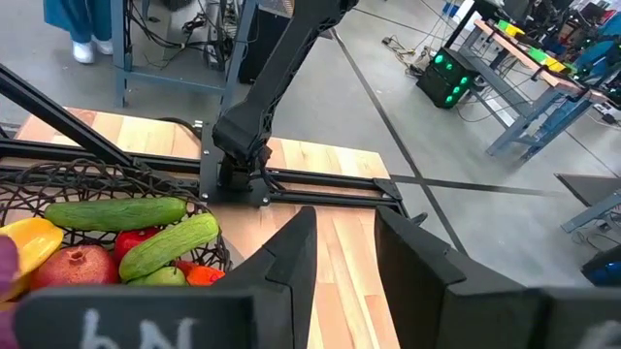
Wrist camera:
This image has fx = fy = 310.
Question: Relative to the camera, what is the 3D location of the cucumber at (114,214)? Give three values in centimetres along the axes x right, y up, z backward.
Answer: (-24.5, -5.1, -38.4)

